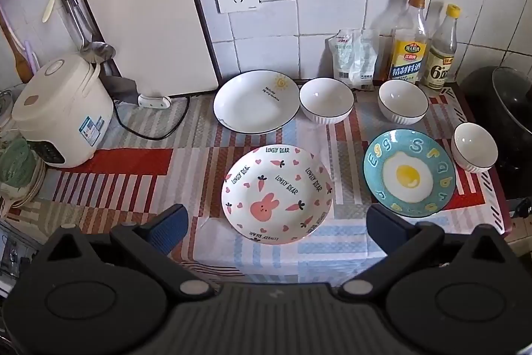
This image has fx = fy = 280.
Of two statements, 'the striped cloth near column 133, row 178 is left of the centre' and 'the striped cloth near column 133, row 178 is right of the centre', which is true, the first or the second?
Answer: the first
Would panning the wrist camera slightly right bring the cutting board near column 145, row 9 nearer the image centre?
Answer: no
